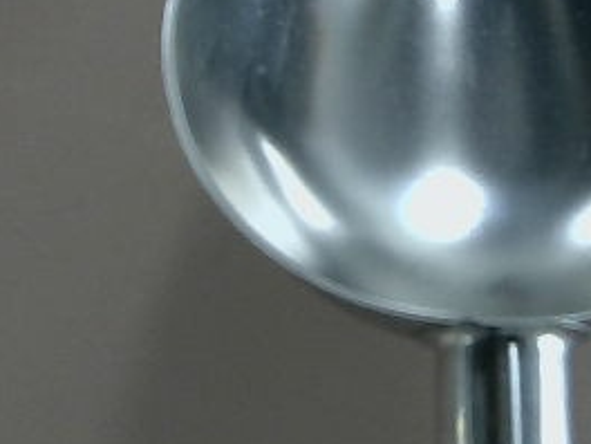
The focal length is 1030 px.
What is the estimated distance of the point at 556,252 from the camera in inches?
6.24

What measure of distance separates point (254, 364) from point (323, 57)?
0.451 ft

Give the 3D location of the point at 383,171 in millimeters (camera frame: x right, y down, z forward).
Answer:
(14, -8, 167)

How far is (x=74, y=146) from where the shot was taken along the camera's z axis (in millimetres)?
321

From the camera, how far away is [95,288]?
0.308 m

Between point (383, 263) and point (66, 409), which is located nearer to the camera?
point (383, 263)

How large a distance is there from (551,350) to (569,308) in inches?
1.44

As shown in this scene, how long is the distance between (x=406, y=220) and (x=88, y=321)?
0.536 ft

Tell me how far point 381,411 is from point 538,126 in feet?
0.420

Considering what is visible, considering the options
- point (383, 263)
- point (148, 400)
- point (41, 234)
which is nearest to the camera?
point (383, 263)

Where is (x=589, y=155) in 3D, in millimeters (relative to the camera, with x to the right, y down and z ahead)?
(48, -11, 165)

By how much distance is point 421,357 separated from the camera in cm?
27.8

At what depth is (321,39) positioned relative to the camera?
0.171 metres

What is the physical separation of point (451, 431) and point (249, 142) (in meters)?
0.057

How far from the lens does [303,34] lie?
0.170 meters

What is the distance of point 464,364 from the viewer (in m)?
0.120

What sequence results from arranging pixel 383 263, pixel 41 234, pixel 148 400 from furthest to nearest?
pixel 41 234
pixel 148 400
pixel 383 263

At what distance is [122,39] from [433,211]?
18.6cm

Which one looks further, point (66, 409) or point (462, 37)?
point (66, 409)

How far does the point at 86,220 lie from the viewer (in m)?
0.314

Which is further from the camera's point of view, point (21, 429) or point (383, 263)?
point (21, 429)

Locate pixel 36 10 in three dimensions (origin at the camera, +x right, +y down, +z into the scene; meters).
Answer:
(-0.082, -0.068, 0.337)

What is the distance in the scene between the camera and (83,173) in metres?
0.318
